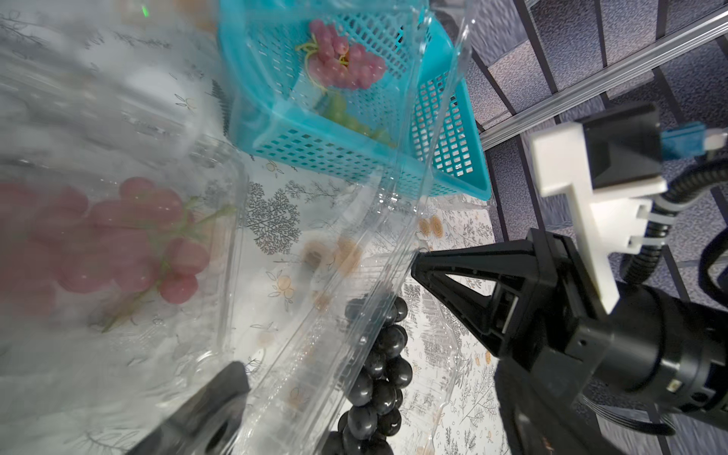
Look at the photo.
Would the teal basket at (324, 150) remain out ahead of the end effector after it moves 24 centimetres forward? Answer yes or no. No
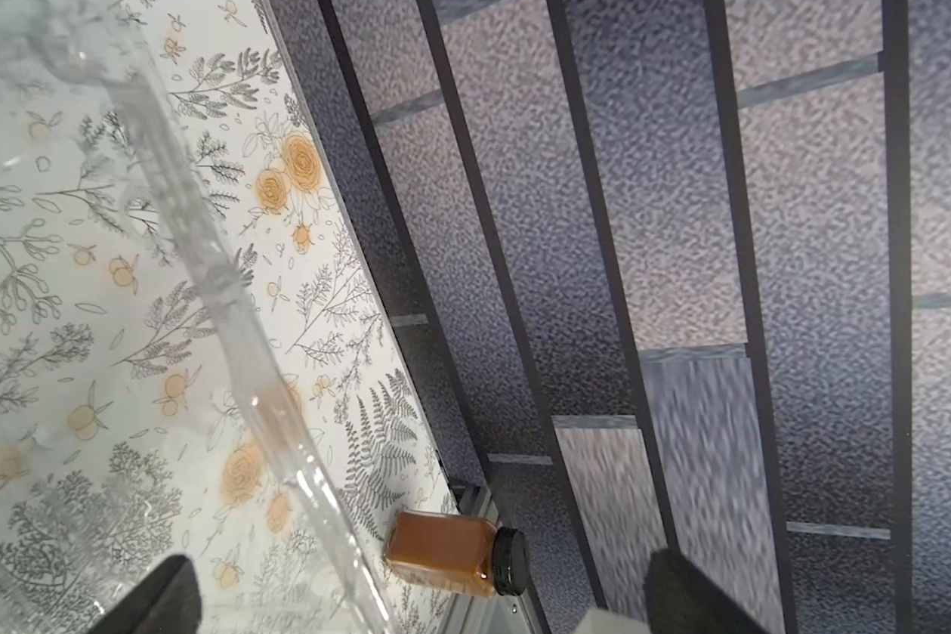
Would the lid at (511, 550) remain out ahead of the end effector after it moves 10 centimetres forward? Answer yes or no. Yes
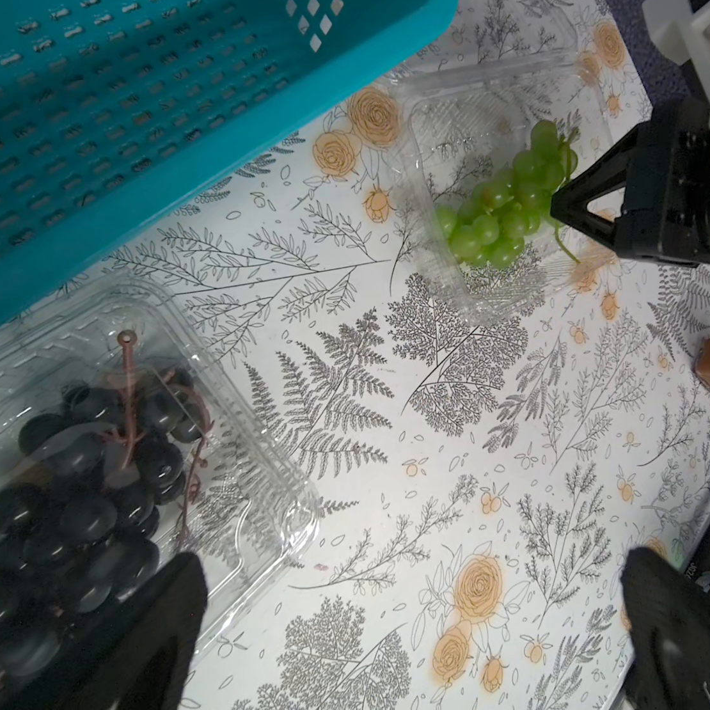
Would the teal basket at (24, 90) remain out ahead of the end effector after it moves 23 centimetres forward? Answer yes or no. No
